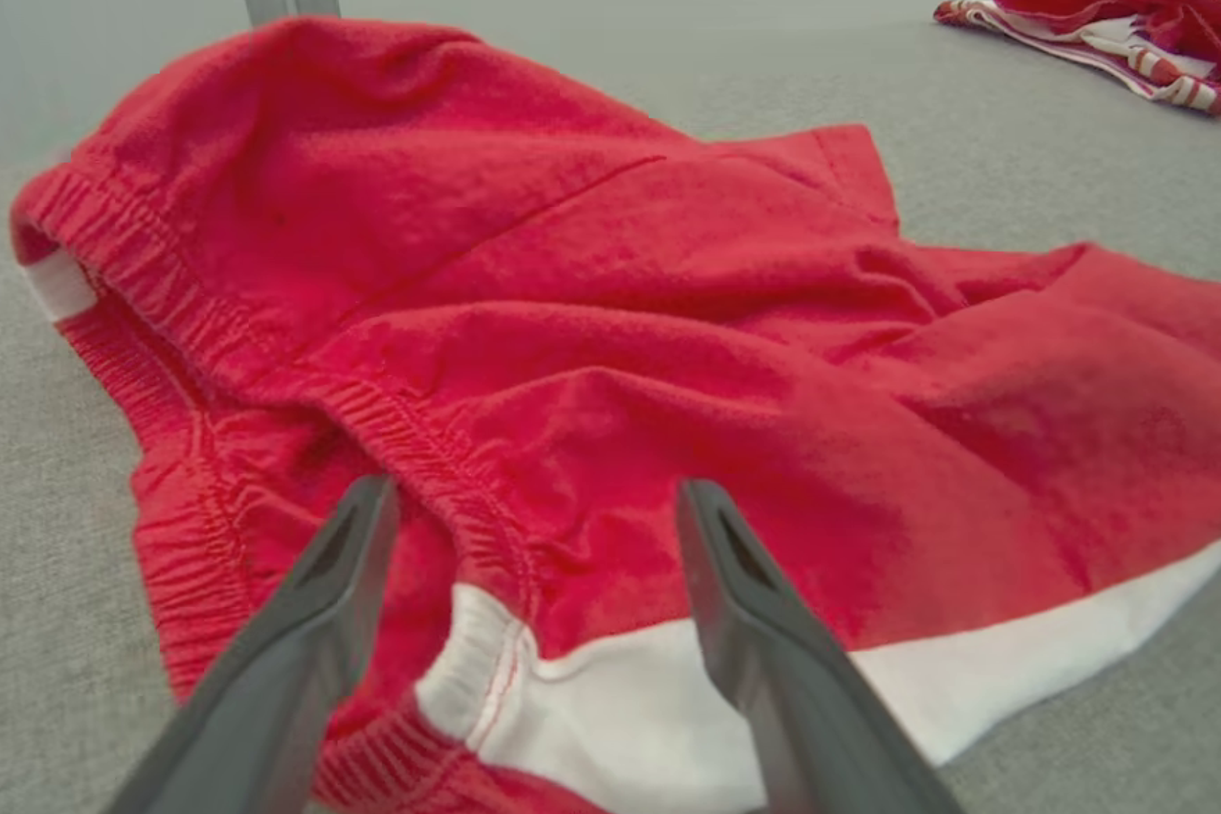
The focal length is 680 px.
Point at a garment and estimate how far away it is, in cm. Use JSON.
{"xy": [395, 264], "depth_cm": 15.7}
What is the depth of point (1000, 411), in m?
0.126
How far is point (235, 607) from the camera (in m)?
0.124
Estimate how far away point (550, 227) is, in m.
0.154
